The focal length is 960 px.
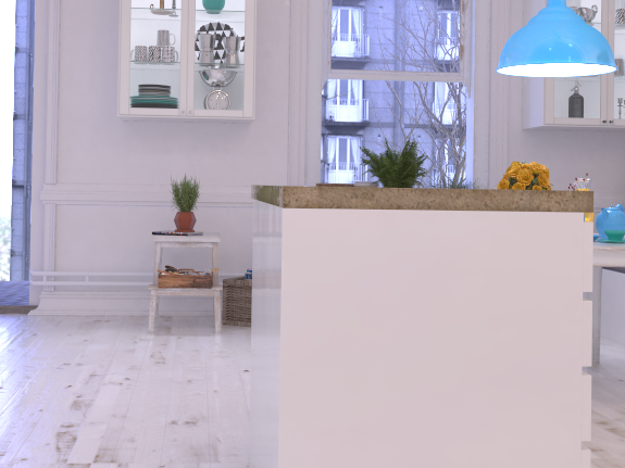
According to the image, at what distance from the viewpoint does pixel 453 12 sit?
21.2 feet

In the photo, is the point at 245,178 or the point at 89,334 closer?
the point at 89,334

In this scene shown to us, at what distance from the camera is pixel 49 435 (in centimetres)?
322

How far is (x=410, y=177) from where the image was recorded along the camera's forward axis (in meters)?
5.69

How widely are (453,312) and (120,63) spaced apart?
4.13m

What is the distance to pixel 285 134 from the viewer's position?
6.22 meters

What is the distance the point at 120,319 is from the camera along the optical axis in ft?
19.4

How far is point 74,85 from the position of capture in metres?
6.04

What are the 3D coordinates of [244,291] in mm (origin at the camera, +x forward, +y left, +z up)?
(5944, 421, -351)

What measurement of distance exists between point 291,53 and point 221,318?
1.76 m

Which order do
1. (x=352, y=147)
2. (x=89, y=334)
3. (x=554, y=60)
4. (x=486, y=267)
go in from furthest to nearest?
1. (x=352, y=147)
2. (x=89, y=334)
3. (x=554, y=60)
4. (x=486, y=267)

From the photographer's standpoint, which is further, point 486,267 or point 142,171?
point 142,171

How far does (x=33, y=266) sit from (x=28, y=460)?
336 centimetres

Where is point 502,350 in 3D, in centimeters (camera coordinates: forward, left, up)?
(203, -39, -24)

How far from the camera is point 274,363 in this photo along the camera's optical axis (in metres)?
2.11

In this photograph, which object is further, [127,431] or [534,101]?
[534,101]

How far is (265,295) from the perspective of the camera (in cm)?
240

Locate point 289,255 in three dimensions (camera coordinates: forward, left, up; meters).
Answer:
(1.97, 0.05, -0.04)

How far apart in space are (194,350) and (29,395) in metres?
1.22

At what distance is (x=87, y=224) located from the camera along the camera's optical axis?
6100mm

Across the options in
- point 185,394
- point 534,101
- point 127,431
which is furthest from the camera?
point 534,101

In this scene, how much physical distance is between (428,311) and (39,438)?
1715mm

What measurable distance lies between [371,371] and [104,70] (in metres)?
4.51
